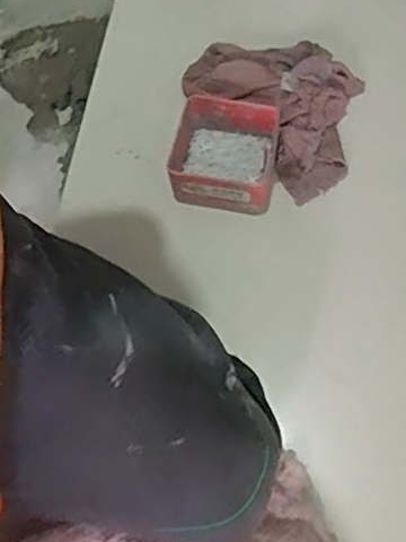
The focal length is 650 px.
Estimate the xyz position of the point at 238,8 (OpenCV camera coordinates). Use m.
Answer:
(0.043, -0.322, 0.775)

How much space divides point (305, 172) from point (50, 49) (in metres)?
0.376

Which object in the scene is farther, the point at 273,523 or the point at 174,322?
the point at 273,523

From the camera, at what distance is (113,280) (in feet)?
1.554

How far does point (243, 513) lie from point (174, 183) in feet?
1.033

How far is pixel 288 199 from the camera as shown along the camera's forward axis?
2.202 ft

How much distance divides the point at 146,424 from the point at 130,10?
1.784 ft

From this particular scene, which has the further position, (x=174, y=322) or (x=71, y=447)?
(x=174, y=322)

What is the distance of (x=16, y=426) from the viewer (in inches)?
16.61

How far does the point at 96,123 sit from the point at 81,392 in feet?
1.291

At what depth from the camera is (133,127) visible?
2.338 feet

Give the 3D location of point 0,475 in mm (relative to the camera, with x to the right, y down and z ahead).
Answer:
(-122, 123, 429)

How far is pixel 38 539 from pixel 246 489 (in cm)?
18.4

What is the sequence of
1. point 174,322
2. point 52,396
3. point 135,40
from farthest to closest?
point 135,40 > point 174,322 > point 52,396

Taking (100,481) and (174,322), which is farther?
(174,322)

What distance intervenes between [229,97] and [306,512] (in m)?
0.407

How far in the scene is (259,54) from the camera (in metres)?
0.721

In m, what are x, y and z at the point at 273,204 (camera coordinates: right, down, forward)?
(0.073, -0.069, 0.670)

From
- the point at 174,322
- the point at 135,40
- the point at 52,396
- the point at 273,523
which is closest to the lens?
the point at 52,396

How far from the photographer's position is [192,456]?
441 millimetres

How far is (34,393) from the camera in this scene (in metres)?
0.421

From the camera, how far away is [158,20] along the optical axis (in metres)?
0.773

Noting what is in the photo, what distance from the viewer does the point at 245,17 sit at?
76.5cm
